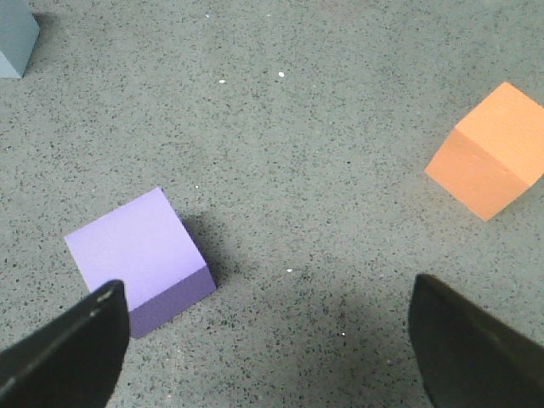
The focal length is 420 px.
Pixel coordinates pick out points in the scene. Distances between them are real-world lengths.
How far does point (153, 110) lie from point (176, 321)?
0.176 m

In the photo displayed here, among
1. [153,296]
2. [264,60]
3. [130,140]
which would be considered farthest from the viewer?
[264,60]

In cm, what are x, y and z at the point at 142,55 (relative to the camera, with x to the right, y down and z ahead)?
(-11.5, -12.6, 38.2)

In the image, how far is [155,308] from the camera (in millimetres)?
246

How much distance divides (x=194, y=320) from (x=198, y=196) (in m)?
0.092

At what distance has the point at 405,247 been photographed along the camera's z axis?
0.308 m

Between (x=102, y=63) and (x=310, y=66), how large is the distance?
187 millimetres

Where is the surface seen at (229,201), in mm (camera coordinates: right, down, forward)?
(-31, 6, 321)

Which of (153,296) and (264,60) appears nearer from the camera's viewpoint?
(153,296)

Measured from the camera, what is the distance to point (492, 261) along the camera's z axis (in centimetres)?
30.5

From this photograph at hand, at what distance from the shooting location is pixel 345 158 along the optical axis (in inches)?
13.38

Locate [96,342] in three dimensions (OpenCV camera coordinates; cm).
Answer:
(-3.9, 3.3, 9.6)

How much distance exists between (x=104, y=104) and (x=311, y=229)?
205mm

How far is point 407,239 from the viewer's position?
12.23 inches

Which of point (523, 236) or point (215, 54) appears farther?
point (215, 54)

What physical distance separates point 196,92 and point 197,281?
0.596ft

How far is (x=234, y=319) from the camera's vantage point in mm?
283

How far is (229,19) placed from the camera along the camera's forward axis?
15.91 inches

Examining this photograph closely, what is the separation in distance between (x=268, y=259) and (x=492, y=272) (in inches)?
6.31

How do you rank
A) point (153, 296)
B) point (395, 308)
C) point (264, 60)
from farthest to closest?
1. point (264, 60)
2. point (395, 308)
3. point (153, 296)

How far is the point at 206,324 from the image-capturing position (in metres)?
0.282

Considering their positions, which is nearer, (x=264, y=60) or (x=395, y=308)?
(x=395, y=308)

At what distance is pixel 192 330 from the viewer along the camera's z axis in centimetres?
28.0
